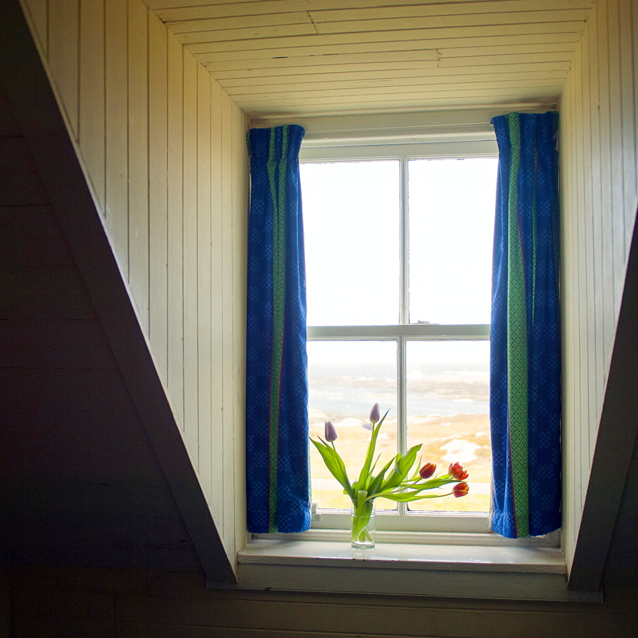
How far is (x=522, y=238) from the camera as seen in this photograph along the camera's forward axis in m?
1.97

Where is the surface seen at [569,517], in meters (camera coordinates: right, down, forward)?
(0.79, 0.63, 1.88)

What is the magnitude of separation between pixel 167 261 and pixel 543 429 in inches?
52.2

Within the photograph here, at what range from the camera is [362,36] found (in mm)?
1521

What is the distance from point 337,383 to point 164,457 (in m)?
0.80

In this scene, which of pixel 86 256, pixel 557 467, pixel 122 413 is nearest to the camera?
pixel 86 256

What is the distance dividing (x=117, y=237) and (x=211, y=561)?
1199 millimetres

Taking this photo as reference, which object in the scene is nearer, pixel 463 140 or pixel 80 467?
pixel 80 467

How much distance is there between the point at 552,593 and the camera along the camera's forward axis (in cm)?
190

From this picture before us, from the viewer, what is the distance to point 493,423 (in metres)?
2.00

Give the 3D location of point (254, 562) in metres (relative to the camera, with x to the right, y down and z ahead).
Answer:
(-0.22, 0.82, 2.00)

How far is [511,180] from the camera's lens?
1991mm

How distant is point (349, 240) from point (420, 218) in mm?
274

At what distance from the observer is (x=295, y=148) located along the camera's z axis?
2115 mm

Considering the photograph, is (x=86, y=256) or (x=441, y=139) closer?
(x=86, y=256)

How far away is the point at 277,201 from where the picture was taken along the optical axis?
2.11m

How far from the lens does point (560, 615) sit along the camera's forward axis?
6.34 feet

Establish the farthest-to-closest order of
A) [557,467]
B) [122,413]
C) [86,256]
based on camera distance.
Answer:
[557,467] > [122,413] > [86,256]

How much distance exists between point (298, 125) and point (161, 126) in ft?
2.59

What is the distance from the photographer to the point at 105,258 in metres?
1.15

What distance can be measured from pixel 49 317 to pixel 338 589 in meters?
1.31

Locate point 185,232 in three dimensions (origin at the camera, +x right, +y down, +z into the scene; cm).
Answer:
(-36, -23, 159)
